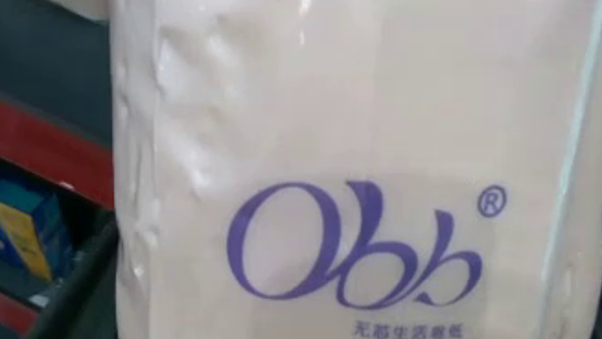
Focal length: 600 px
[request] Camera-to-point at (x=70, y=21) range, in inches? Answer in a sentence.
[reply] From where the picture was taken, the point at (x=70, y=21) is about 19.0 in away.
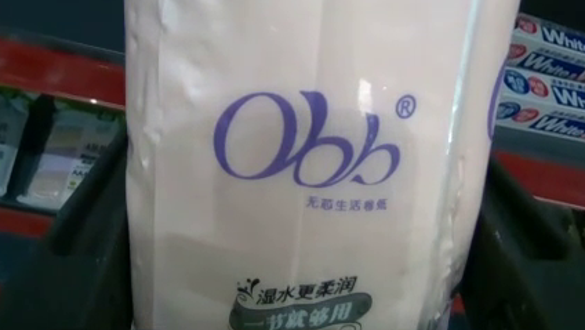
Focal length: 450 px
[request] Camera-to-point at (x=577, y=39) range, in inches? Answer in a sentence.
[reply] From where the picture was taken, the point at (x=577, y=39) is about 18.9 in away.
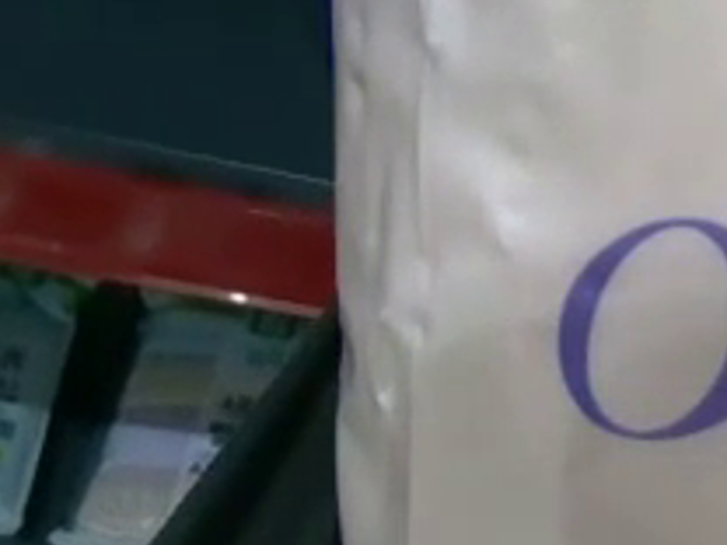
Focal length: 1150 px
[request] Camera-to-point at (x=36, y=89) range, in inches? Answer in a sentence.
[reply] From where the picture was taken, the point at (x=36, y=89) is about 16.6 in away.
